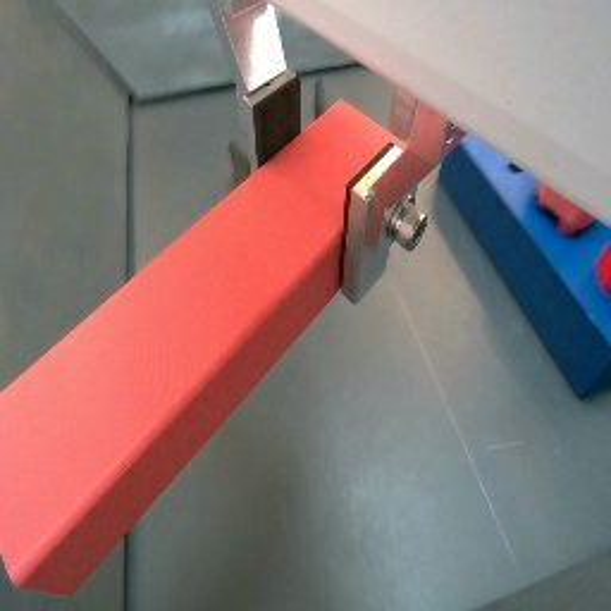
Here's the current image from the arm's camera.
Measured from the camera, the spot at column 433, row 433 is 28.9cm away.
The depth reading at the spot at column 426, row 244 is 38.5cm.
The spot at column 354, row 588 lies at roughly 24.0cm from the camera.
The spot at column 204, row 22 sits 51.6cm from the camera.
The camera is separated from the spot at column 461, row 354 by 32.2cm.
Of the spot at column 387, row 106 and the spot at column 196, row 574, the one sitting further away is the spot at column 387, row 106.
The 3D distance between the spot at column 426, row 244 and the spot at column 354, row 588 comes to 25.4cm.
